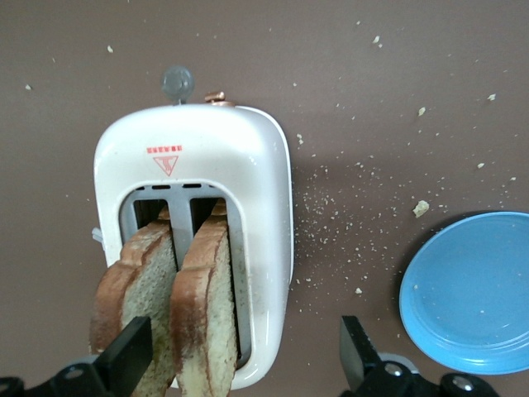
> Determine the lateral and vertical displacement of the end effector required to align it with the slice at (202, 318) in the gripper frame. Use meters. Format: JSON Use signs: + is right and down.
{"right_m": -0.022, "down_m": -0.004}
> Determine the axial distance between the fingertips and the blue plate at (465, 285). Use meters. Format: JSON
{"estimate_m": 0.200}
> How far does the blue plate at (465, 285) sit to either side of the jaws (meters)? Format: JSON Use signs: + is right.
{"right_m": 0.240}
